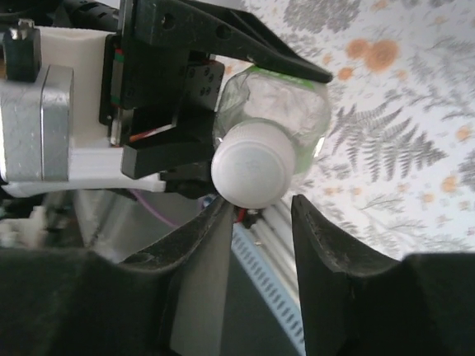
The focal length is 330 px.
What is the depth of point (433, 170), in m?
0.371
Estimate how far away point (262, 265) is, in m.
0.517
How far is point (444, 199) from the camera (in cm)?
35.9
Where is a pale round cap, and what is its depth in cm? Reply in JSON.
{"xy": [253, 160], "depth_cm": 13.2}
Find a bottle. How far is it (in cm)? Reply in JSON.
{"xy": [281, 102], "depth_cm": 17.1}
